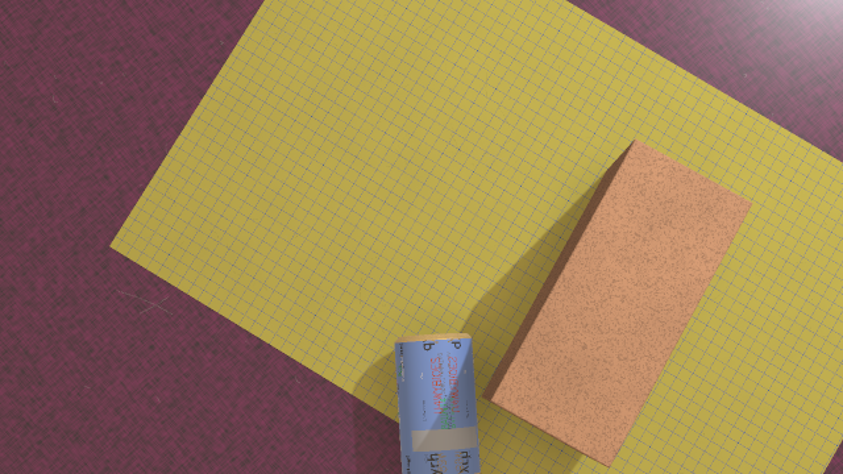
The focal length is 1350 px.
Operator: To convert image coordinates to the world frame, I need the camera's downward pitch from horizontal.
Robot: 84 deg
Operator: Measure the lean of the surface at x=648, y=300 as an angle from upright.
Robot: 90 deg
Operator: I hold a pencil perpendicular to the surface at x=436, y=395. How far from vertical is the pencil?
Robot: 0 deg
